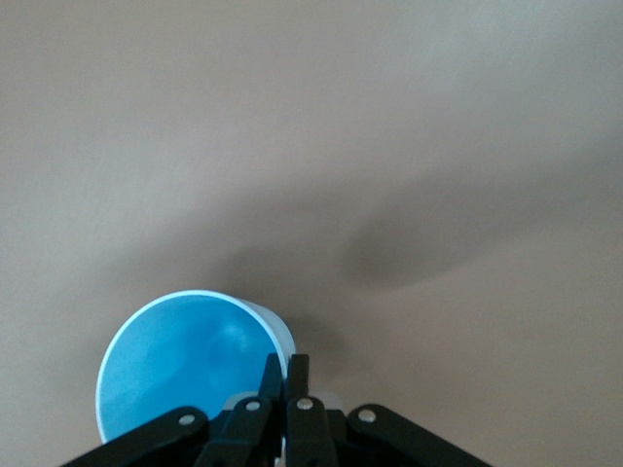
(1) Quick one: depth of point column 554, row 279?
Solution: Roughly 259 mm
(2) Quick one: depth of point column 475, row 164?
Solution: Roughly 264 mm
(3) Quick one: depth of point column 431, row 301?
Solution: Roughly 267 mm
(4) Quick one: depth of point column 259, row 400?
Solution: Roughly 119 mm
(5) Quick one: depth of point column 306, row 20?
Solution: Roughly 264 mm
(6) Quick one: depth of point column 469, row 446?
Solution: Roughly 289 mm
